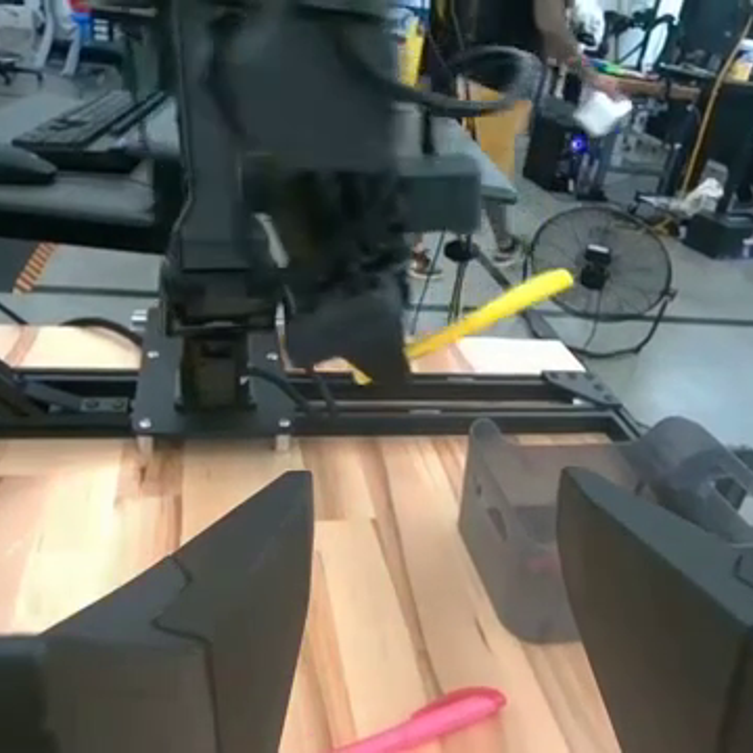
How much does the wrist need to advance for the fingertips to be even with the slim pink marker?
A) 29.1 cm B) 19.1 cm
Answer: B
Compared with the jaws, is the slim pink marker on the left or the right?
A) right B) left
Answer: A
